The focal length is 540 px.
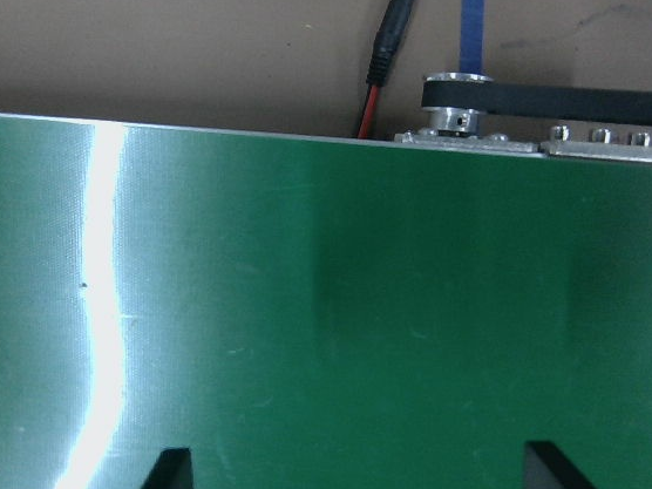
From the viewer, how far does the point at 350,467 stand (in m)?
0.207

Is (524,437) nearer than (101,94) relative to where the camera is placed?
Yes

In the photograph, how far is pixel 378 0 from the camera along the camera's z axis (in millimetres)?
245

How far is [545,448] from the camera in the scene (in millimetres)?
138

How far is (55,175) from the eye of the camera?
0.193m

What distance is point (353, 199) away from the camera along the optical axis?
0.191 metres

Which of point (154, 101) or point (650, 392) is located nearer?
point (650, 392)

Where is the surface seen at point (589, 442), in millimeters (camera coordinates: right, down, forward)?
(99, 75, 203)

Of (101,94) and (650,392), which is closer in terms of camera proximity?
(650,392)

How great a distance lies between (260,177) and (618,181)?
0.404ft

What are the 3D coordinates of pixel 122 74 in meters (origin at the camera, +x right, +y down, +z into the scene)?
(-0.095, -0.080, 0.253)

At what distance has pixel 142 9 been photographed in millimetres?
248

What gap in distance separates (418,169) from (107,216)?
0.369 ft

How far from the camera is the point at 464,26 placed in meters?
0.246

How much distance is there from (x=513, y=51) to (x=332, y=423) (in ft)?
0.594

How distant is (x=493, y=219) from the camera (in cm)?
19.1

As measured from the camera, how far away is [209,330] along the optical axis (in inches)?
7.92

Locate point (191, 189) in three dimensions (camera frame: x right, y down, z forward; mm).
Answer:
(-48, -20, 193)

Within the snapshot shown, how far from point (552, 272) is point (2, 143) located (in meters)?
0.201

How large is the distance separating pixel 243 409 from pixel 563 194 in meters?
0.140

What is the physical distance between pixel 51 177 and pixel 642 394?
0.754 feet
